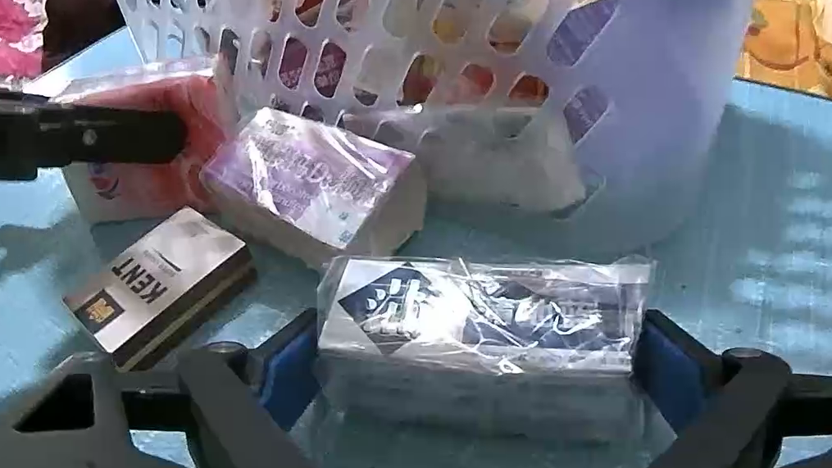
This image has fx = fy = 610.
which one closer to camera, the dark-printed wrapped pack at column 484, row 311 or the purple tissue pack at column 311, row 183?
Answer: dark-printed wrapped pack
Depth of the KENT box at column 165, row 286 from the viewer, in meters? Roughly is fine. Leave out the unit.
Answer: 0.16
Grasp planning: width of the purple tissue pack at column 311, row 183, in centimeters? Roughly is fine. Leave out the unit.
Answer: 4
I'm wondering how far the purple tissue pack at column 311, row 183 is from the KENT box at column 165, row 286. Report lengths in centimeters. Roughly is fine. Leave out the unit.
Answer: 6
